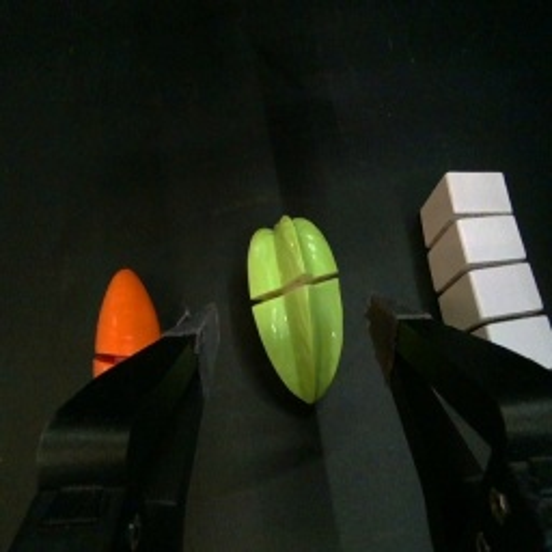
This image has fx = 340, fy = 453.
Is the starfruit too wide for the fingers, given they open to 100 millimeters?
No
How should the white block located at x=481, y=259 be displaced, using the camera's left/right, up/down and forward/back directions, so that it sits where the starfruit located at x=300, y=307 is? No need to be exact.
Left 99 millimeters / down 18 millimeters / back 14 millimeters
